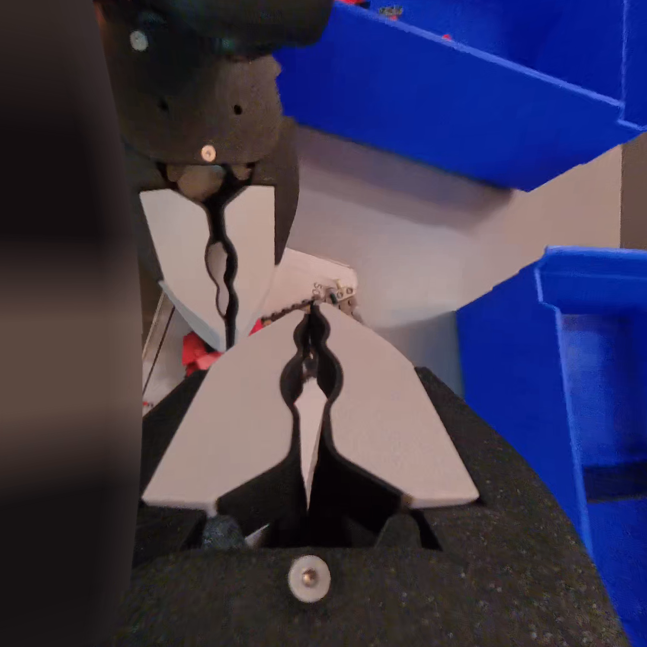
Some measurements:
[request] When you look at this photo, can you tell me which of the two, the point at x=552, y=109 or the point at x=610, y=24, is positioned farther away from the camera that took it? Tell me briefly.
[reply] It would be the point at x=610, y=24.
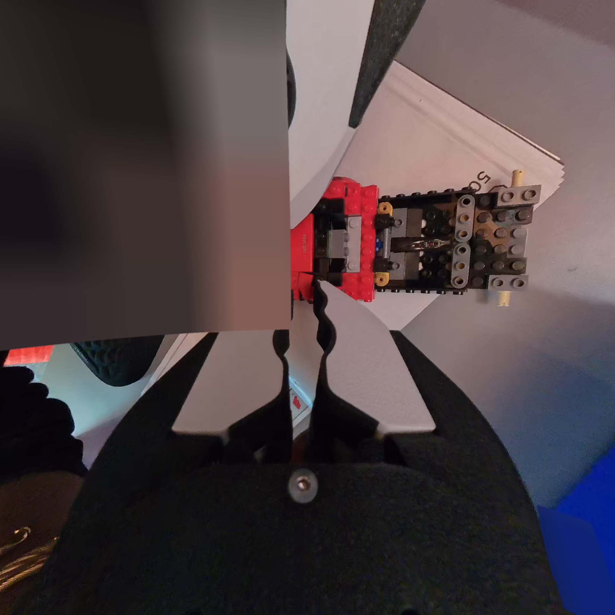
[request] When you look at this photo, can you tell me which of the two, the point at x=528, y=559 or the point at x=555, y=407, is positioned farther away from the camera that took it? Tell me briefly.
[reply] It would be the point at x=555, y=407.
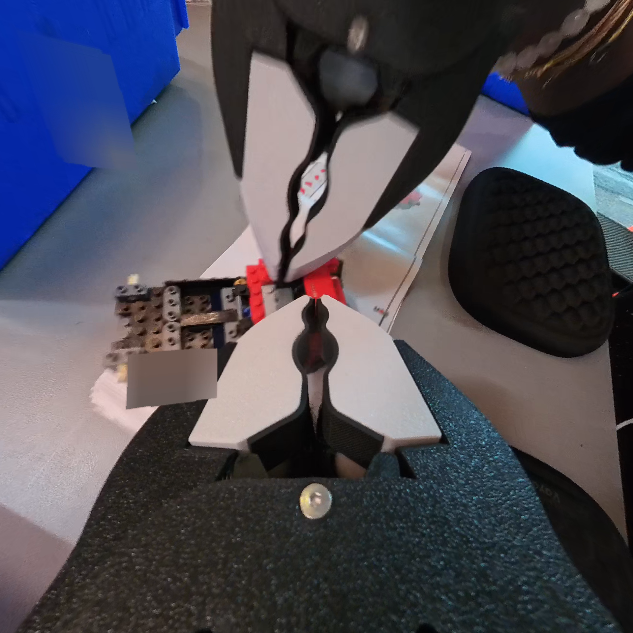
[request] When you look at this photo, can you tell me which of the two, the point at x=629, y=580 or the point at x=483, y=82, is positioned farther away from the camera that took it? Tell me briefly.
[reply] It would be the point at x=629, y=580.
